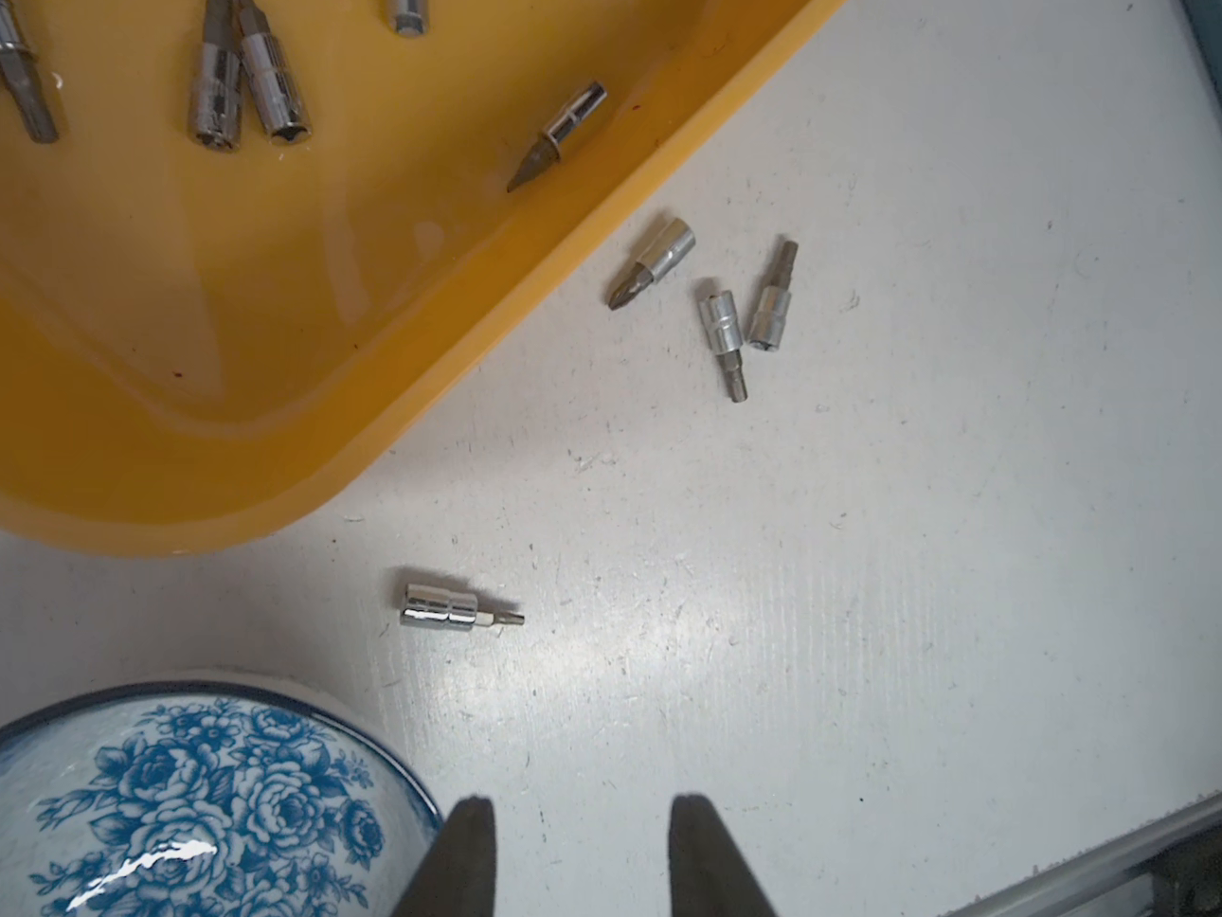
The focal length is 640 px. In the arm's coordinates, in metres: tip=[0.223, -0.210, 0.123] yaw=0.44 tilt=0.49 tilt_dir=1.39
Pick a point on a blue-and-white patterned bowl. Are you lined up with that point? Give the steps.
Blue-and-white patterned bowl: at (171, 832)
Going straight down, the gripper lands at: (427, 589)
Offset right in the image ≈ -0.069 m
Offset up in the image ≈ -0.052 m
Image right, in the arm's axes = (cos(yaw), sin(yaw)) = (cos(0.44), sin(0.44)) = (0.905, 0.426)
Image up, in the arm's axes = (-sin(yaw), cos(yaw)) = (-0.426, 0.905)
Move = offset right × image right + offset up × image up = -0.069 × (0.905, 0.426) + (-0.052) × (-0.426, 0.905) = (-0.040, -0.076) m
Target = tip + move = (0.223, -0.210) + (-0.040, -0.076) = (0.183, -0.286) m
Distance to move = √((-0.040)² + (-0.076)²) = 0.086 m
Lined up (within 0.02 m)? 0.086 ≥ 0.02, so no
